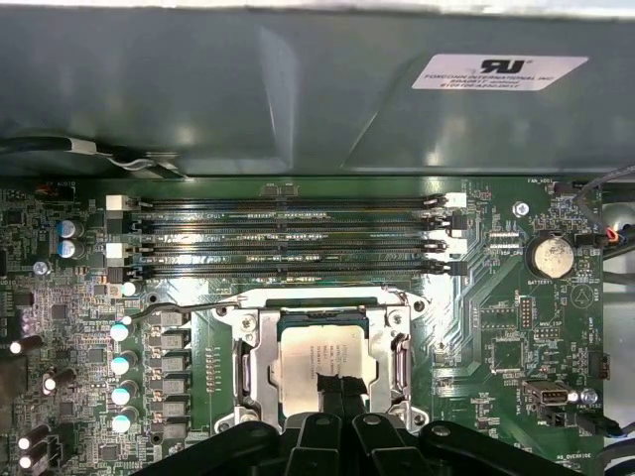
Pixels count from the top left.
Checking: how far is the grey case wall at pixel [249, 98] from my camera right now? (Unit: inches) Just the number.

3.9

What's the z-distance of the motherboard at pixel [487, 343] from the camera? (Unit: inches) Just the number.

7.7

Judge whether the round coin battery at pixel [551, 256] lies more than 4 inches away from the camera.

Yes

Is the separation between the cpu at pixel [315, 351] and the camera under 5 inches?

No

